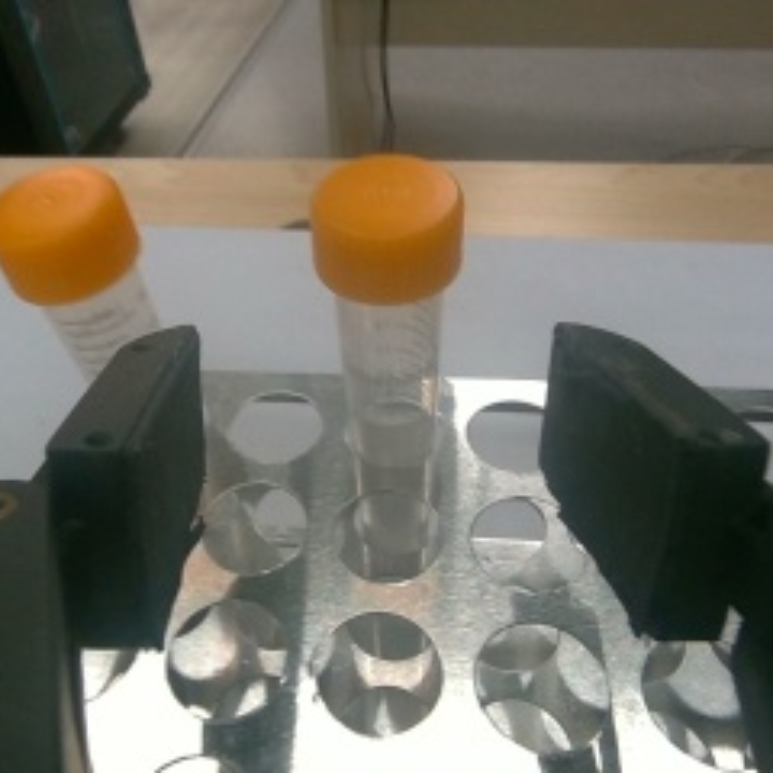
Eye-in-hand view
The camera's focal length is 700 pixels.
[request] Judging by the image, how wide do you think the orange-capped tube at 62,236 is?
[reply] 1.9 cm
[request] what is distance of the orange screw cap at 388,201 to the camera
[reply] 9.2 cm
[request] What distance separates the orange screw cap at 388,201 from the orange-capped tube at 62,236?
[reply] 4.4 cm
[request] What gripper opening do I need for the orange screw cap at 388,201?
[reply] 1.9 cm
